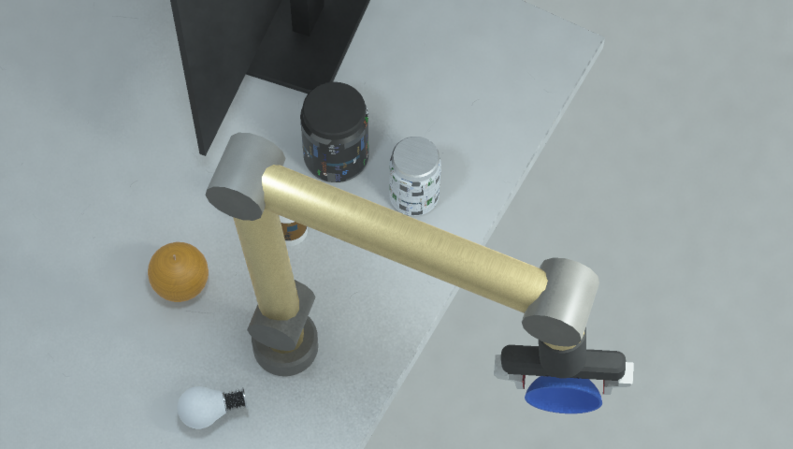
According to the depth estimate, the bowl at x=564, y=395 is 1.9m from the camera.
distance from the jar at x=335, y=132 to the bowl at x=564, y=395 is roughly 0.4m
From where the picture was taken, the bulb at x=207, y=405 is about 1.9m away.
